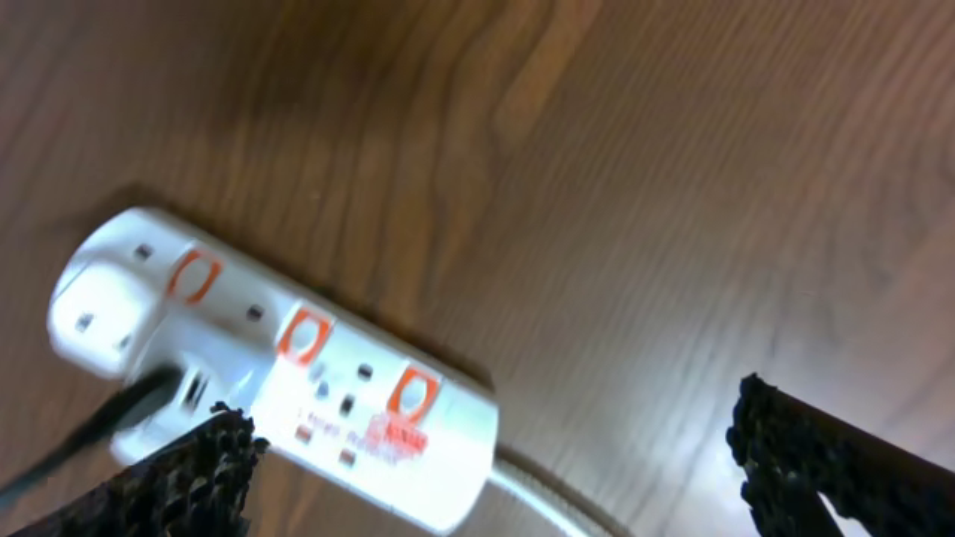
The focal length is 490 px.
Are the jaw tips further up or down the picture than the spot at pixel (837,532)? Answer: up
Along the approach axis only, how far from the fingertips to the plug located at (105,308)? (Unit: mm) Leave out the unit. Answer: 102
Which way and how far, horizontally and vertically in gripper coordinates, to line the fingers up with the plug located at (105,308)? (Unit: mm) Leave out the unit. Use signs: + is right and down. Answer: (-154, 28)
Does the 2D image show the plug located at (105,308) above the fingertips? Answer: yes
